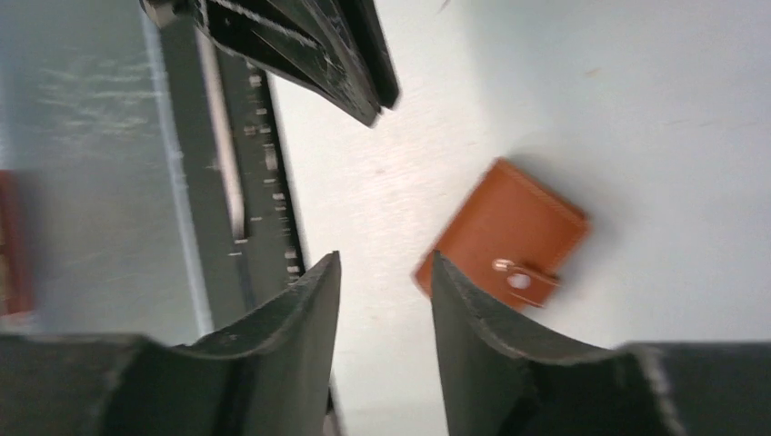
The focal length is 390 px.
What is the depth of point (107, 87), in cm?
44.4
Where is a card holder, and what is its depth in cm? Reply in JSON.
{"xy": [517, 229], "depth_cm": 24.8}
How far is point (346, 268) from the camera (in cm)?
33.2
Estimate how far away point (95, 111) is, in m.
0.456
